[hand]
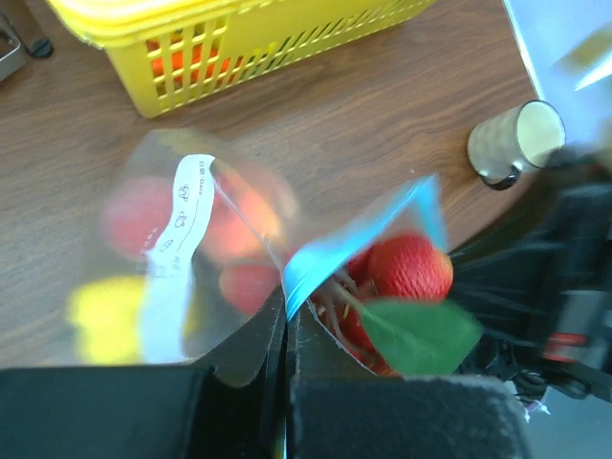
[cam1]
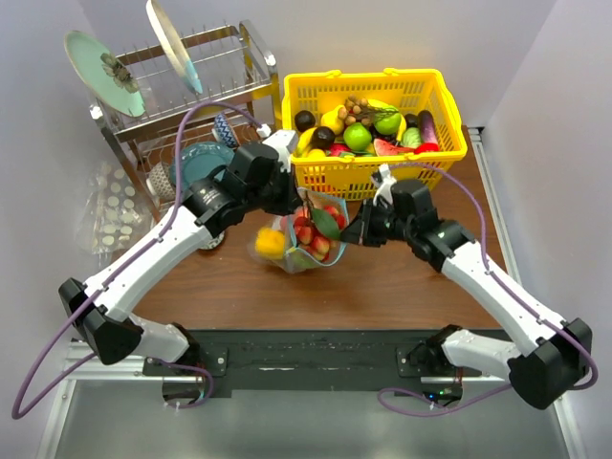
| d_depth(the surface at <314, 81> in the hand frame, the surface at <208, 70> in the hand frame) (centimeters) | 13.3 |
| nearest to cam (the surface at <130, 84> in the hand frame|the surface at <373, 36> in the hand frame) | surface at <130, 84> in the hand frame |
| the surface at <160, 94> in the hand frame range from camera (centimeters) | 32.6 |
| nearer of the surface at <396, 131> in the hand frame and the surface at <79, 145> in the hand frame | surface at <79, 145> in the hand frame |
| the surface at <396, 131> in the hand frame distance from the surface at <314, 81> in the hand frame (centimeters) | 12.8 |
